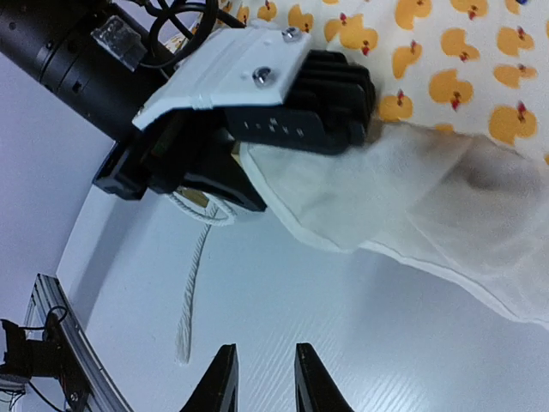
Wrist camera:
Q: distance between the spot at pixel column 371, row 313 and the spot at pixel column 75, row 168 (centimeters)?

about 53.8 centimeters

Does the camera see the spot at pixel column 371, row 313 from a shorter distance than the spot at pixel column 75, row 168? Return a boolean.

true

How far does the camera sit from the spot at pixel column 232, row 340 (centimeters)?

about 25.7 centimeters

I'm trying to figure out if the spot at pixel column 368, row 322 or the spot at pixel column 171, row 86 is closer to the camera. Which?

the spot at pixel column 171, row 86

